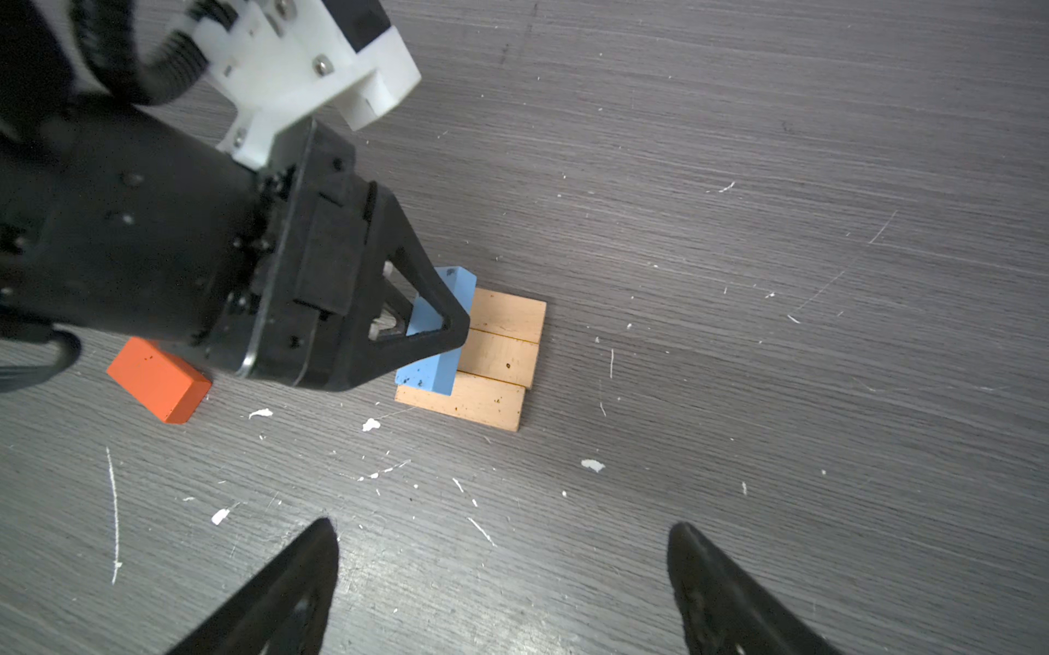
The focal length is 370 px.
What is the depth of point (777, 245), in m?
0.230
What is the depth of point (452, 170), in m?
0.267
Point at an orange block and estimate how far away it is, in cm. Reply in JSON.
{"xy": [158, 378], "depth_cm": 23.5}
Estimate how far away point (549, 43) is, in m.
0.285
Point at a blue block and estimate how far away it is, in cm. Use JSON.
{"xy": [431, 374], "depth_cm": 17.8}
